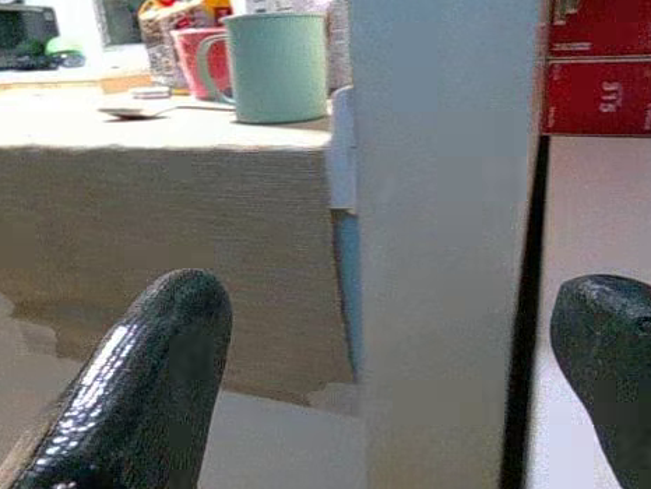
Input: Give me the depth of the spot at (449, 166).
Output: Close to 31.6 cm.
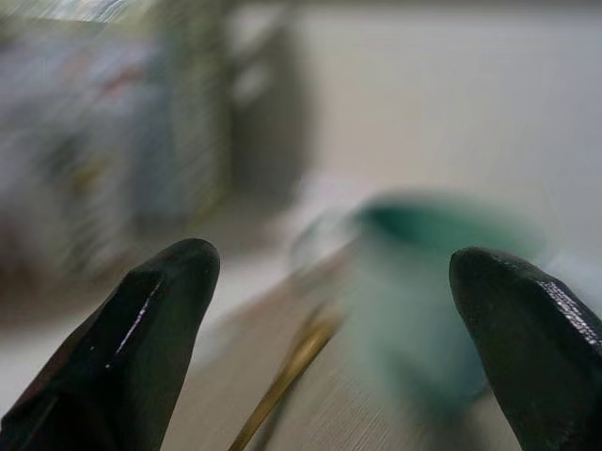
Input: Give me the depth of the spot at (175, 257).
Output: Close to 8.1 cm.
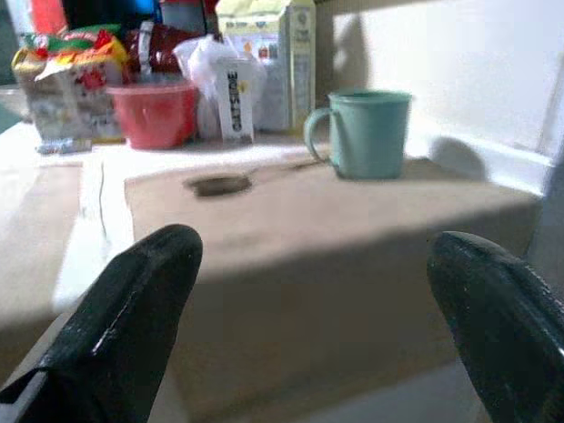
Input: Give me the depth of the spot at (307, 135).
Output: Close to 41.1 cm.
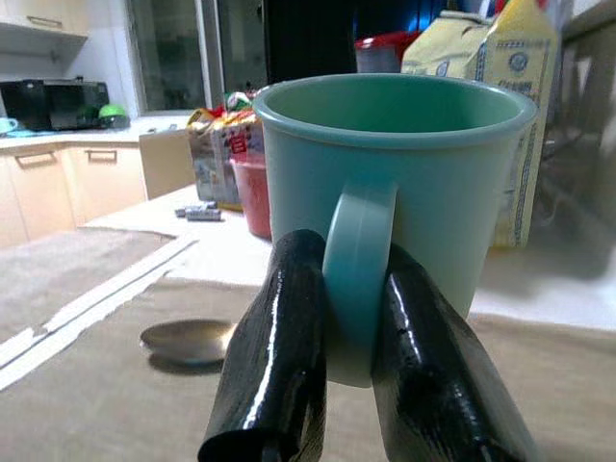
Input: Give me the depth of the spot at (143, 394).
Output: Close to 20.3 cm.
